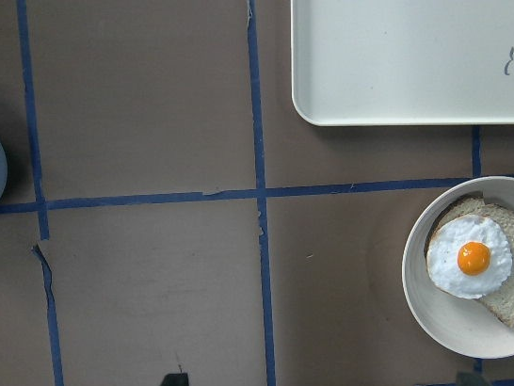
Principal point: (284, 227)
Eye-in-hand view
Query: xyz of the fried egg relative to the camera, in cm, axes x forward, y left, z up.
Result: 45.7, -19.3, -3.0
